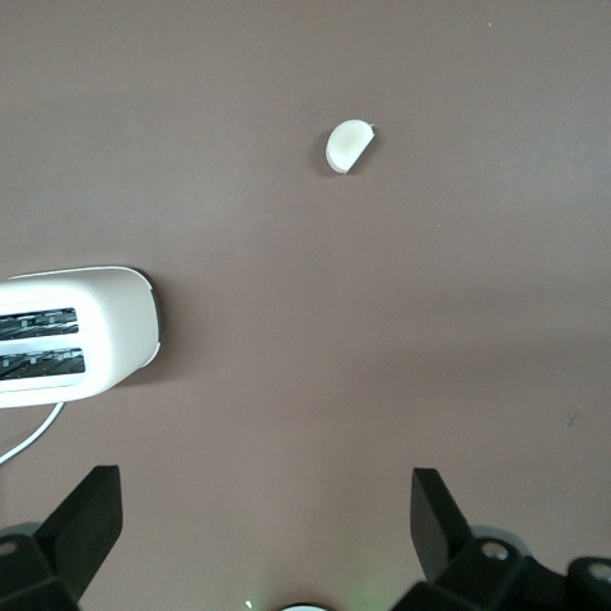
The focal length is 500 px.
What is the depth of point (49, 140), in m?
0.623
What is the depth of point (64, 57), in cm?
60.8
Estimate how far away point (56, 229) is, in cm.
63.9
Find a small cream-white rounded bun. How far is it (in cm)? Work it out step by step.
Pixel: (348, 140)
Edge pixels: (330, 165), (362, 121)
Apparent size = √((362 − 330)² + (165 − 121)²) = 54 px
Actual size ≈ 6.4 cm
Distance from the camera = focal length × actual size / apparent size = 500 × 6.4 / 54 = 59.3 cm
